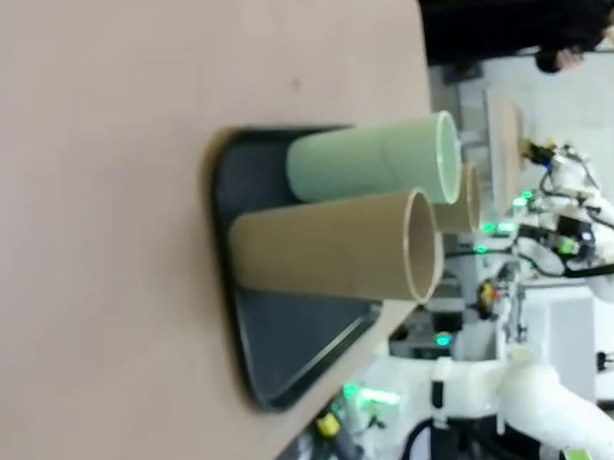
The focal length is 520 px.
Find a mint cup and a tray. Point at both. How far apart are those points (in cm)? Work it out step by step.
Mint cup: pixel (367, 164), depth ≈ 47.2 cm
Tray: pixel (295, 358), depth ≈ 52.5 cm
Gap in the image plane ≈ 20.1 cm
Depth gap = 52.5 - 47.2 = 5.3 cm
Total distance = sqrt(gap in the image plane^2 + depth gap^2) = sqrt(20.1^2 + 5.3^2) = 20.8 cm
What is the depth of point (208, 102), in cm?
39.5
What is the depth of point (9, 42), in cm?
21.8
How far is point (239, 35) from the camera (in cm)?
42.9
